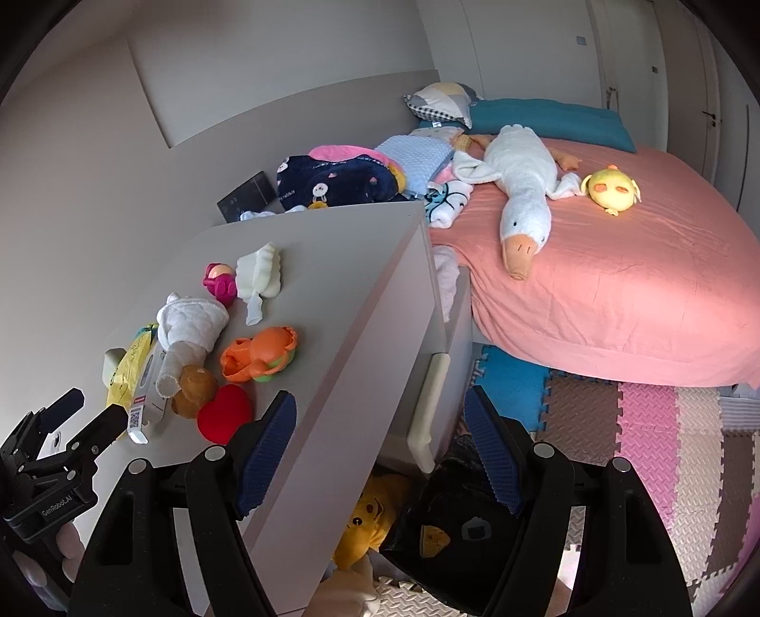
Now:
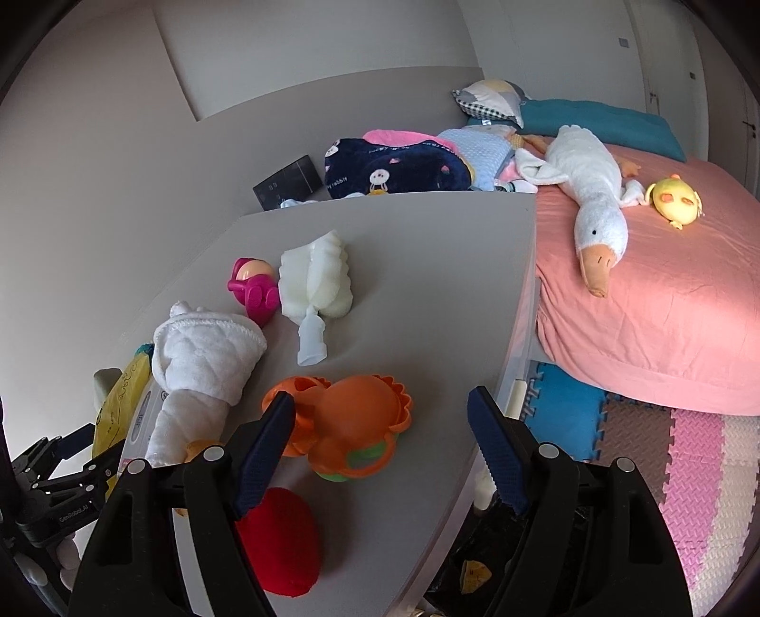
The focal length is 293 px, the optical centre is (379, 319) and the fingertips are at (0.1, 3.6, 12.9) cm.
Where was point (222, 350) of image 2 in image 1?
[202, 317]
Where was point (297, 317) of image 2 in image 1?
[246, 298]
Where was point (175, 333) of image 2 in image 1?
[173, 310]
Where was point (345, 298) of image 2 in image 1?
[275, 285]
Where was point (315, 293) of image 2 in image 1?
[255, 282]
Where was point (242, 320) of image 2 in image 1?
[213, 301]
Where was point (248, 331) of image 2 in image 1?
[217, 307]
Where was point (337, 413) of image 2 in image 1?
[258, 348]
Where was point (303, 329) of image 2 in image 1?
[250, 304]
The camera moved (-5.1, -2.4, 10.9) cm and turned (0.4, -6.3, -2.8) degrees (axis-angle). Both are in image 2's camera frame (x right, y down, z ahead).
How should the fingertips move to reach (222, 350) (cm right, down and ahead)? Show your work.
In image 1: (202, 317)
Lens distortion: too large to triangulate
Depth ≈ 14.1 cm
Right of the camera ≈ -8.5 cm
Down from the camera ≈ 1.6 cm
Offset = (right, down, depth) − fingertips = (-8.5, 1.6, 14.1) − (0.1, 3.6, 12.9) = (-8.6, -2.0, 1.2) cm
Between the fingers? no
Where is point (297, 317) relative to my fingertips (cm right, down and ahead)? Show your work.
In image 1: (246, 298)
Lens distortion: too large to triangulate
Depth ≈ 17.8 cm
Right of the camera ≈ -5.2 cm
Down from the camera ≈ -0.1 cm
Offset = (right, down, depth) − fingertips = (-5.2, -0.1, 17.8) − (0.1, 3.6, 12.9) = (-5.3, -3.7, 4.9) cm
Between the fingers? no
